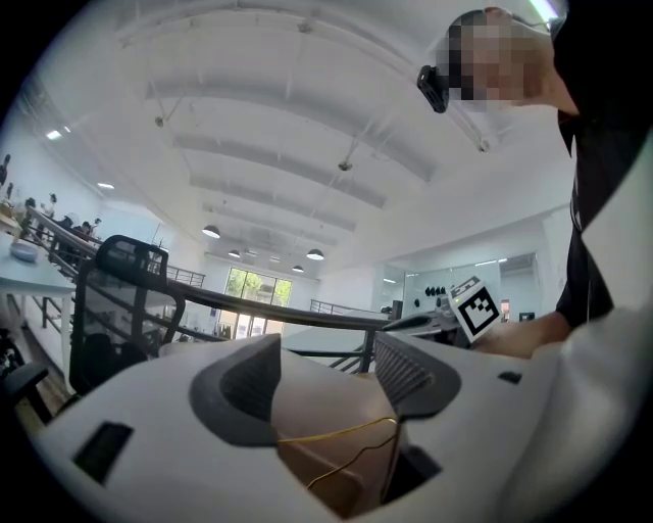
Q: How far away from the viewer does the point at (280, 264) sit in feet? Digits only.
A: 20.5
Q: Estimate the distance that separates the point at (372, 180) and the point at (259, 265). I need it in feet. Digits only.
A: 16.7
Q: Judging by depth only, is the point at (377, 247) nearer to the viewer than the point at (259, 265)?
A: yes
Q: How much farther from the camera is the point at (225, 237) than the point at (310, 315) in feet? Digits only.
A: 16.7
Q: what is distance of the point at (372, 180) to the camera
I need it in feet. Digits only.
A: 10.3
